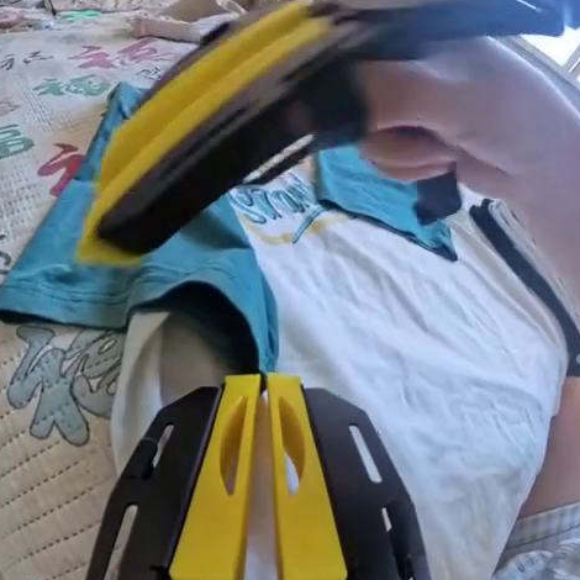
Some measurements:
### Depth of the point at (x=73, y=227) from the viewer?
208 millimetres

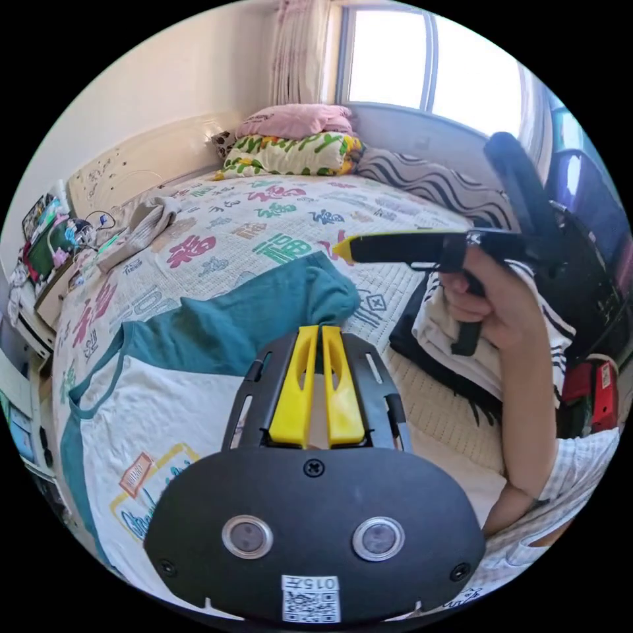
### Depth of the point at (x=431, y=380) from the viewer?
207 millimetres

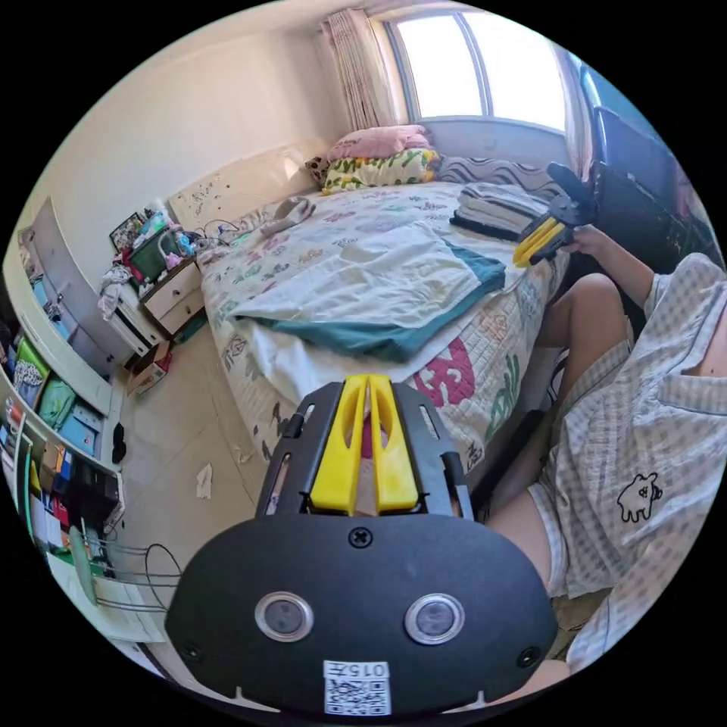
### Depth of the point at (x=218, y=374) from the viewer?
1002 millimetres

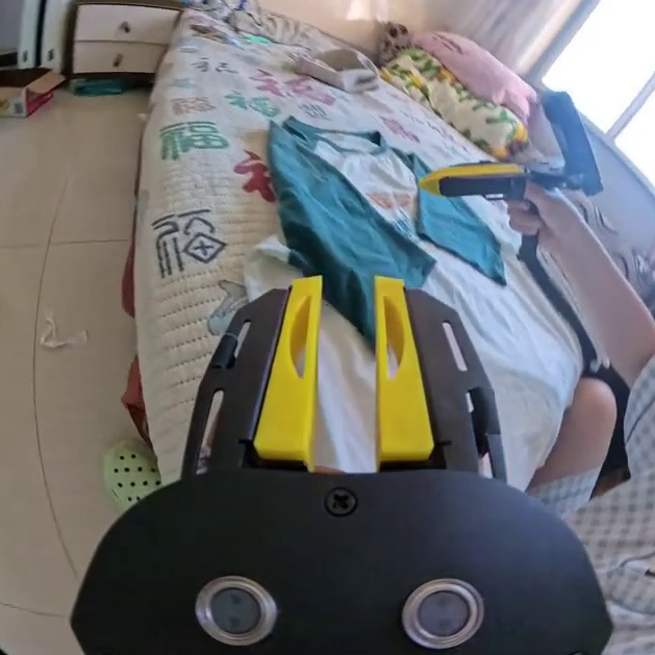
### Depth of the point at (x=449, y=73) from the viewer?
1149 millimetres

